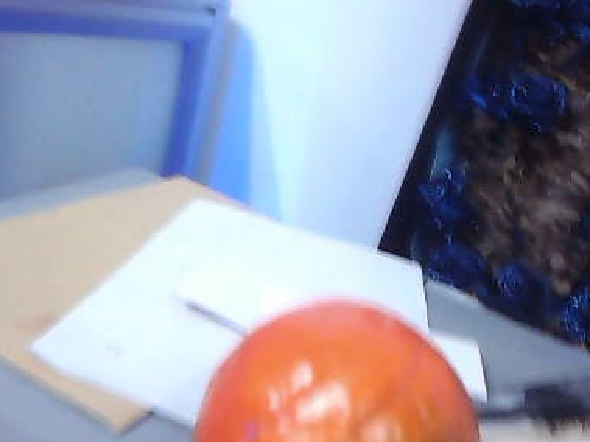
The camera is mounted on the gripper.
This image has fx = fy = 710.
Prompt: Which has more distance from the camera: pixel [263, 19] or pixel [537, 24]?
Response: pixel [263, 19]

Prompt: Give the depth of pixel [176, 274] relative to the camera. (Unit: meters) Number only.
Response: 0.345

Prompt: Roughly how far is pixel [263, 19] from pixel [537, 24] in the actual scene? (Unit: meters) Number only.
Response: 0.322

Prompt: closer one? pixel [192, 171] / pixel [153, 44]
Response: pixel [153, 44]

